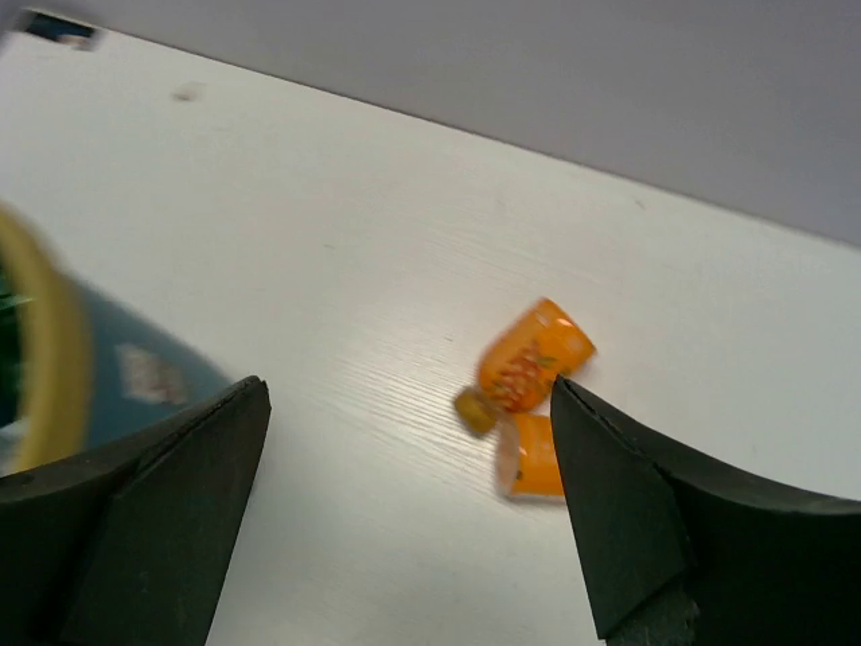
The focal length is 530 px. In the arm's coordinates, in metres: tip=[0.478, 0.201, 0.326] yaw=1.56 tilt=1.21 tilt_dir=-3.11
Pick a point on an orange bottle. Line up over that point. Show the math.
Orange bottle: at (542, 346)
Going straight down, the gripper lands at: (460, 466)
Gap right in the image: about 0.067 m
Gap up in the image: about 0.086 m
Image right, in the arm's axes = (cos(yaw), sin(yaw)) = (cos(1.56), sin(1.56)) = (0.011, 1.000)
Image up, in the arm's axes = (-sin(yaw), cos(yaw)) = (-1.000, 0.011)
Move = gap right * image right + gap up * image up = 0.067 * (0.011, 1.000) + 0.086 * (-1.000, 0.011) = (-0.085, 0.068) m
Goal = tip + move = (0.478, 0.201) + (-0.085, 0.068) = (0.393, 0.269) m
Length of the move = sqrt((-0.085)^2 + 0.068^2) = 0.109 m
Lined up before moving (within 0.02 m)? 0.109 >= 0.02, so no
